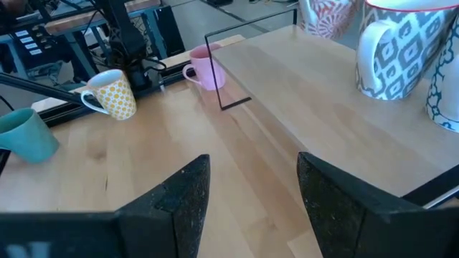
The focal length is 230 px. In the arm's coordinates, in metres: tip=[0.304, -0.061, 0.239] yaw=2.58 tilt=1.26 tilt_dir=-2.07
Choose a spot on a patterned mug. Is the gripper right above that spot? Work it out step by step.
Patterned mug: pixel (442, 104)
Going straight down, the gripper lands: below the picture
Gap right in the picture: about 0.187 m
Gap up in the picture: about 0.118 m
Picture right, in the arm's axes = (cos(yaw), sin(yaw)) = (cos(2.58), sin(2.58)) = (-0.846, 0.533)
Picture up, in the arm's axes = (-sin(yaw), cos(yaw)) = (-0.533, -0.846)
Move = gap right * picture right + gap up * picture up = 0.187 * (-0.846, 0.533) + 0.118 * (-0.533, -0.846) = (-0.221, 0.000) m
Target = tip + move = (0.304, -0.061) + (-0.221, 0.000) = (0.083, -0.061) m
Distance to move = sqrt((-0.221)^2 + 0.000^2) = 0.221 m
Lined up (within 0.02 m)? 0.221 >= 0.02, so no
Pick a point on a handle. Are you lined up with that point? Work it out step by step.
Handle: pixel (374, 33)
Going straight down, the gripper lands: below the picture
Gap right in the picture: about 0.131 m
Gap up in the picture: about 0.162 m
Picture right, in the arm's axes = (cos(yaw), sin(yaw)) = (cos(2.58), sin(2.58)) = (-0.846, 0.533)
Picture up, in the arm's axes = (-sin(yaw), cos(yaw)) = (-0.533, -0.846)
Move = gap right * picture right + gap up * picture up = 0.131 * (-0.846, 0.533) + 0.162 * (-0.533, -0.846) = (-0.197, -0.067) m
Target = tip + move = (0.304, -0.061) + (-0.197, -0.067) = (0.107, -0.128) m
Distance to move = sqrt((-0.197)^2 + (-0.067)^2) = 0.208 m
Lined up (within 0.02 m)? 0.208 >= 0.02, so no
